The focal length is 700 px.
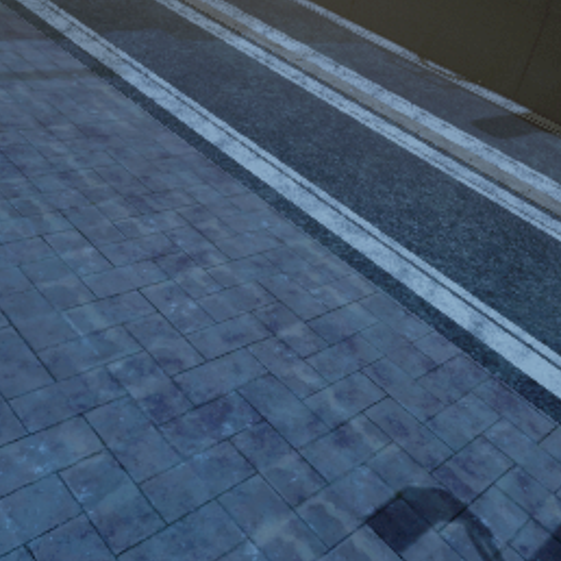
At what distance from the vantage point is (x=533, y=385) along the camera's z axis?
24.3ft

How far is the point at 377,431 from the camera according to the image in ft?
21.0

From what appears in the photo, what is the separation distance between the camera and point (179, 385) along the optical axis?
21.0 feet

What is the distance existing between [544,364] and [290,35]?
11.9m

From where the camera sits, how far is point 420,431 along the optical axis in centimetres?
652

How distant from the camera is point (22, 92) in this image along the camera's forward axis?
10.8 m

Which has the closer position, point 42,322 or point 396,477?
point 396,477

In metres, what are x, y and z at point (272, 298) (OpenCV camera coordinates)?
(-0.04, 0.17, 7.74)

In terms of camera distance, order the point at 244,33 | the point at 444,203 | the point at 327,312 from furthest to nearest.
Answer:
the point at 244,33 → the point at 444,203 → the point at 327,312

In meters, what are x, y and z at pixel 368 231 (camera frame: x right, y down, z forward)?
(1.25, -0.70, 9.45)

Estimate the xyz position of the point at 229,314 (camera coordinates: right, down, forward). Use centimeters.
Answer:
(-48, 31, 738)

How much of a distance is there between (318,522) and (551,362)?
3745 mm

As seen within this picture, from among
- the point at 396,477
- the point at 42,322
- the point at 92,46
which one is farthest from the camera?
the point at 92,46

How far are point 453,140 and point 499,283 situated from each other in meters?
5.18

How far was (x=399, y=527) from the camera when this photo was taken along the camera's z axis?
561 centimetres

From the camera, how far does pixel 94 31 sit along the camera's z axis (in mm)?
13836

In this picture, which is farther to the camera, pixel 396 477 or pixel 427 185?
pixel 427 185

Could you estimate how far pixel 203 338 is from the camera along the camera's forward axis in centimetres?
699

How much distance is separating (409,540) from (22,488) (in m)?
2.87

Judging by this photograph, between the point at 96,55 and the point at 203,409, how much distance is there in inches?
345

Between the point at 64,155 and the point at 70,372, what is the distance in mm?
4108

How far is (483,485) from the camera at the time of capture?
612cm

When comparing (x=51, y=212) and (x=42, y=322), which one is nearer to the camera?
(x=42, y=322)
